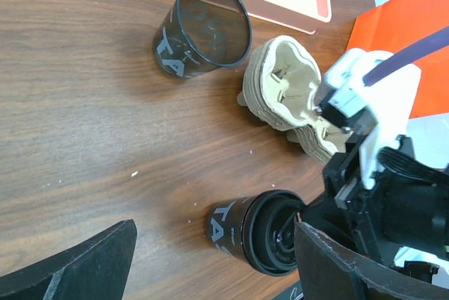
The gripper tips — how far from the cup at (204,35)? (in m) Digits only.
0.287
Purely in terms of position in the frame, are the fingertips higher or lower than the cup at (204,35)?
lower
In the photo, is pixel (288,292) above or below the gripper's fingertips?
below
